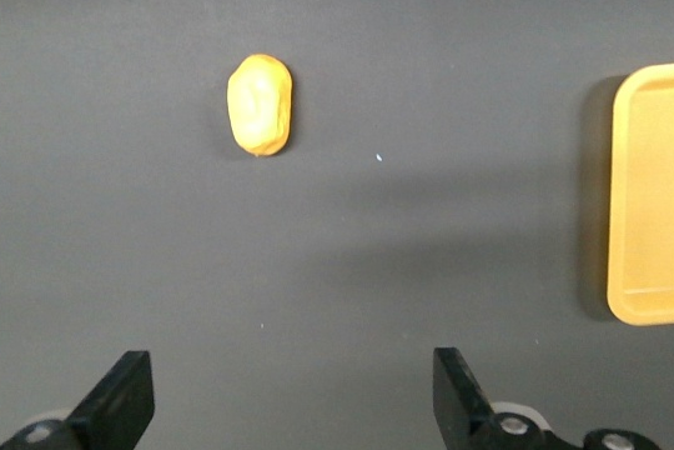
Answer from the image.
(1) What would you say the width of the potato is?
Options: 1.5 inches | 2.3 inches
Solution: 2.3 inches
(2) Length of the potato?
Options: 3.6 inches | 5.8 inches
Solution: 3.6 inches
